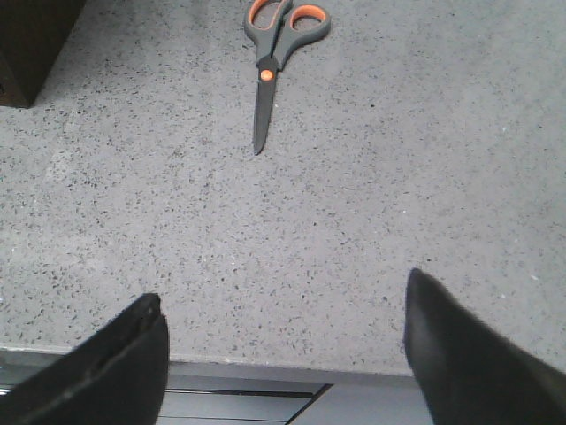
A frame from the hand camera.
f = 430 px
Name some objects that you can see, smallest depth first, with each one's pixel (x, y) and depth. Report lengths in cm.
- dark brown box: [33, 33], 31.6 cm
- gray and orange scissors: [275, 42], 39.4 cm

